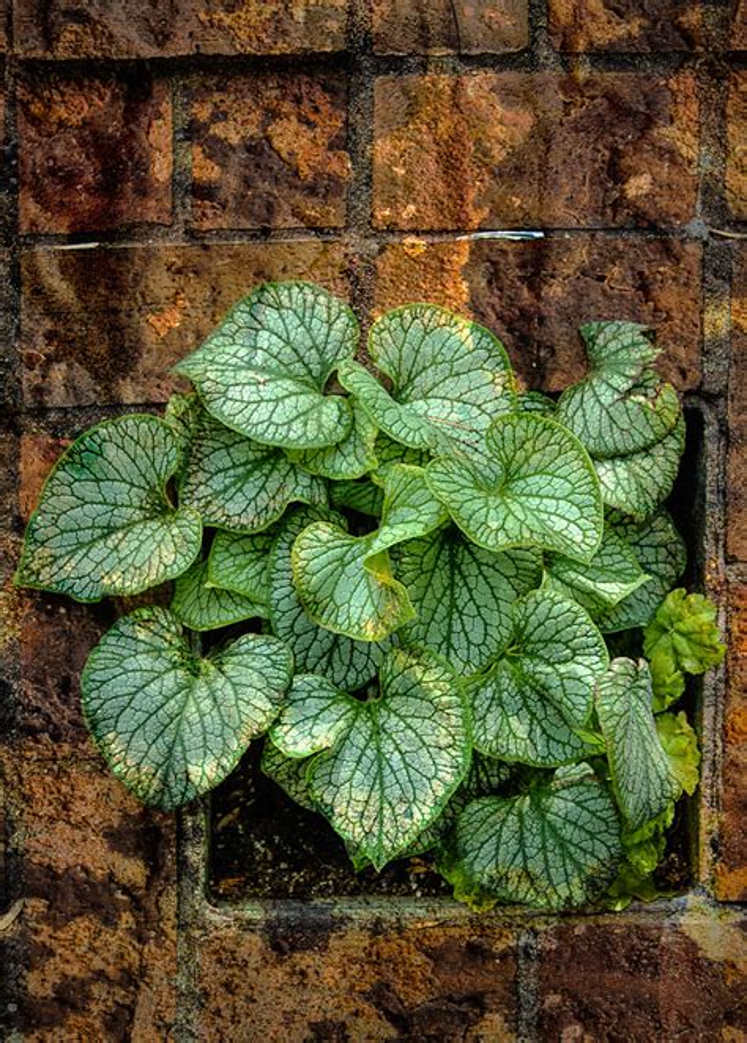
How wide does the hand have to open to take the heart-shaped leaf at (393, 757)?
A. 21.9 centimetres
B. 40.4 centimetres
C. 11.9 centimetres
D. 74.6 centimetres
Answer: C
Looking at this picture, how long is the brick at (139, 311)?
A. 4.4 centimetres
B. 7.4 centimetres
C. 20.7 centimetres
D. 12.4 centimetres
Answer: C
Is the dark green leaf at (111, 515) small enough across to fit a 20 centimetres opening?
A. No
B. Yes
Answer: B
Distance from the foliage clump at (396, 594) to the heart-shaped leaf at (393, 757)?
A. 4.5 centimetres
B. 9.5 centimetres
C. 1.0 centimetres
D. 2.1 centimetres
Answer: B
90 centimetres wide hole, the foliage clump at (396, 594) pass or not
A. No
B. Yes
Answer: B
